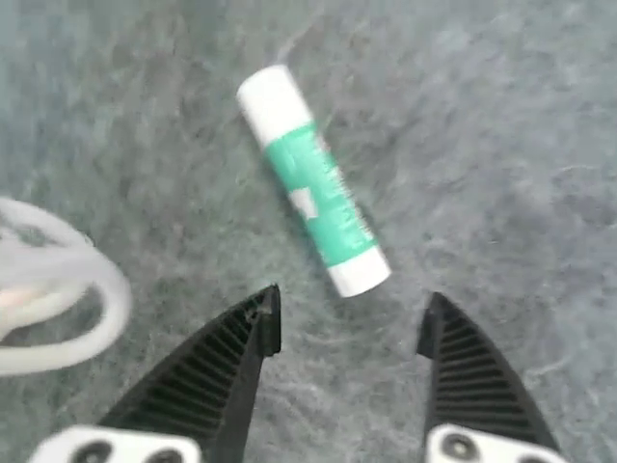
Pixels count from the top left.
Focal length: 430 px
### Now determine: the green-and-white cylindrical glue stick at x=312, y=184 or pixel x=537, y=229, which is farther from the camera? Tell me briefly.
It would be pixel x=537, y=229.

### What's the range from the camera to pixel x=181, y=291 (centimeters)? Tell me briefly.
16.3 centimetres, roughly.

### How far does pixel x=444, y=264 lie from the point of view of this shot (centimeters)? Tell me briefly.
Estimated at 17.3 centimetres.

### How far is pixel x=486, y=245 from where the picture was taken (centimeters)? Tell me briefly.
About 17.5 centimetres from the camera.

